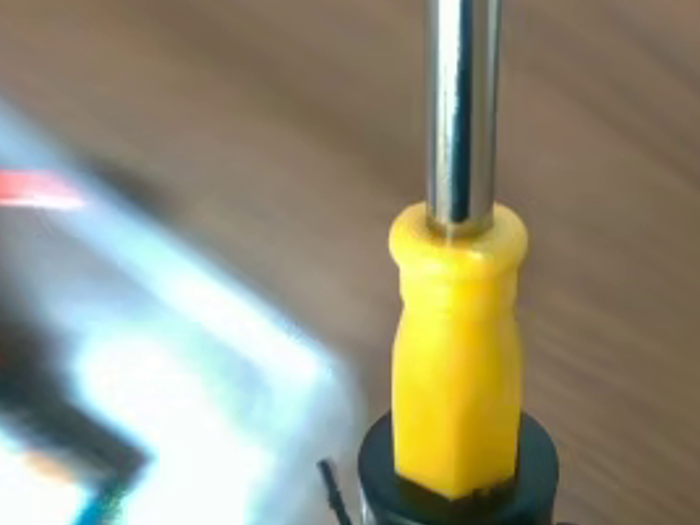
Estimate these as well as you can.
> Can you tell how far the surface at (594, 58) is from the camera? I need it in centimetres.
31.0 centimetres from the camera.
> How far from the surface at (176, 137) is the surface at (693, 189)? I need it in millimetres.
I get 196 millimetres.
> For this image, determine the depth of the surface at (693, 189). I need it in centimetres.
30.4 centimetres, roughly.
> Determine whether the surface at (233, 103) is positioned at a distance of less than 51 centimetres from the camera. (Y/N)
Y
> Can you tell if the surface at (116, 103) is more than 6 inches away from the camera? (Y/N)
Y
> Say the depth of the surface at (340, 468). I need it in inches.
The depth is 12.6 inches.
